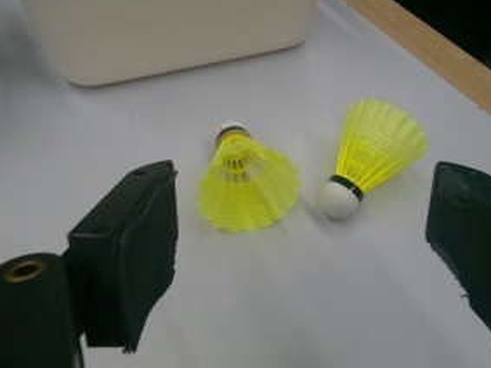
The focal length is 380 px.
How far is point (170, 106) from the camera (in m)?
0.32
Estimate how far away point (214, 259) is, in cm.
23.5
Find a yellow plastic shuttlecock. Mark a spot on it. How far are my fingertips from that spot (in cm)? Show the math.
Where the fingertips would meet: pixel (299, 181), depth ≈ 11.2 cm
Yellow plastic shuttlecock: pixel (248, 186), depth ≈ 26.7 cm
Forward = object depth − fingertip depth = 26.7 − 11.2 = 15.5 cm
Right of the fingertips ≈ -2.4 cm
Down from the fingertips ≈ 1.3 cm
Total distance = √(forward² + right² + down²) = √(15.5² + (-2.4)² + 1.3²) = 15.7 cm
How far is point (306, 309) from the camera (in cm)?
22.1
